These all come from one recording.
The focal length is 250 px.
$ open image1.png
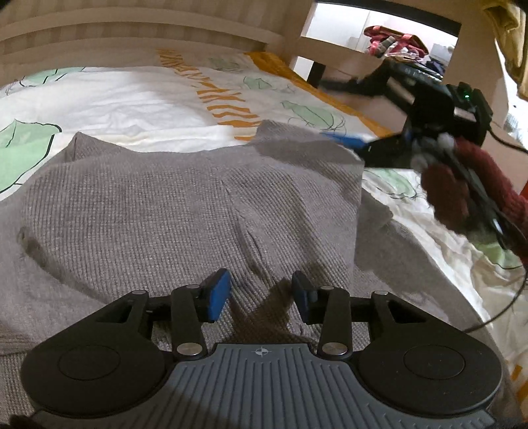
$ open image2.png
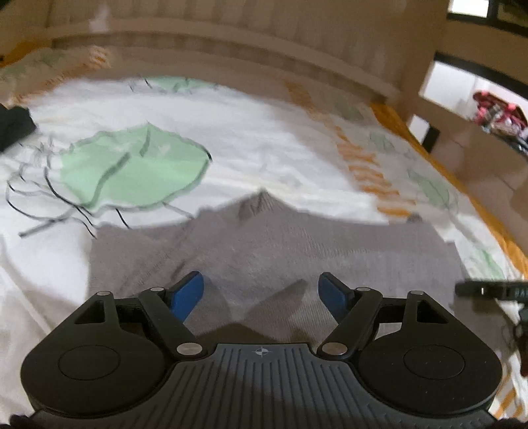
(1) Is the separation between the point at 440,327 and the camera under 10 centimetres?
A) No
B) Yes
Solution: B
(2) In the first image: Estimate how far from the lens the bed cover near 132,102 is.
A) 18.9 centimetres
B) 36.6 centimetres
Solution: B
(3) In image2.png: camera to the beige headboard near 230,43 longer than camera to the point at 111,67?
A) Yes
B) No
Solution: A
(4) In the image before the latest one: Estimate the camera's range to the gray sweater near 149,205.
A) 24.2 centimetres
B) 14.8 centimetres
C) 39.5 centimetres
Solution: B
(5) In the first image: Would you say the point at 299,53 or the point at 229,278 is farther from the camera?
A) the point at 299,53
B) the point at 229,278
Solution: A
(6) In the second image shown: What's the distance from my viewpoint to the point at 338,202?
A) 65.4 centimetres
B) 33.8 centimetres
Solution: B
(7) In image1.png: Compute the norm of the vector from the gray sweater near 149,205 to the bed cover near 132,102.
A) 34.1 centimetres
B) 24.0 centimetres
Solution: A
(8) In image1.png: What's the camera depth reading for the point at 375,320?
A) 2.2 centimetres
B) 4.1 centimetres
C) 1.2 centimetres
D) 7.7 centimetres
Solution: D
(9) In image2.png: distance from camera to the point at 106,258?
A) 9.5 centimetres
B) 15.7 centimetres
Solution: B
